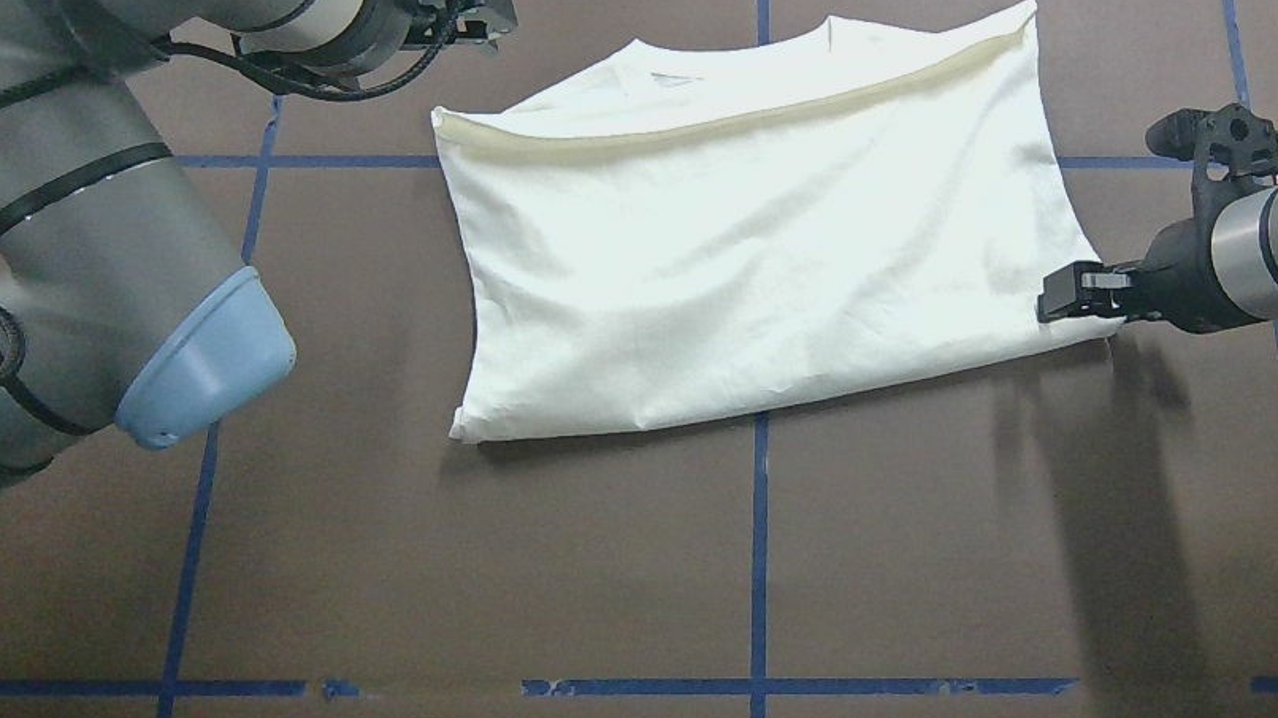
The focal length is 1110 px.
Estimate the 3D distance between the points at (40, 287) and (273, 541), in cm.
40.4
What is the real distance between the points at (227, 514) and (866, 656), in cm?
46.6
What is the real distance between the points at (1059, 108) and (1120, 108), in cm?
5.2
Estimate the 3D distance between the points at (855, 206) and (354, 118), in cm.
41.5
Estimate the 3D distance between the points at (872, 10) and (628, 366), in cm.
37.7
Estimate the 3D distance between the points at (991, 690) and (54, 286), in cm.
60.1
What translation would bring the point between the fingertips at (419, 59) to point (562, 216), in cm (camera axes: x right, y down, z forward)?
6.1, 9.0, 14.8
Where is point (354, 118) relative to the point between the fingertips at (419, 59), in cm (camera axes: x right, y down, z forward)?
-11.8, 0.6, 19.4
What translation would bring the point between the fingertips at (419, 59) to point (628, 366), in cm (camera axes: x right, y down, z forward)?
12.0, 20.3, 9.8
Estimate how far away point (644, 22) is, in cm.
94.3
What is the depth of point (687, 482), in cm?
80.7
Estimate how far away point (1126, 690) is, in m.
0.76
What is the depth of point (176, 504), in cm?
79.5
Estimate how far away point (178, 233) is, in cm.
44.9
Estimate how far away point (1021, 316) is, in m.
0.83
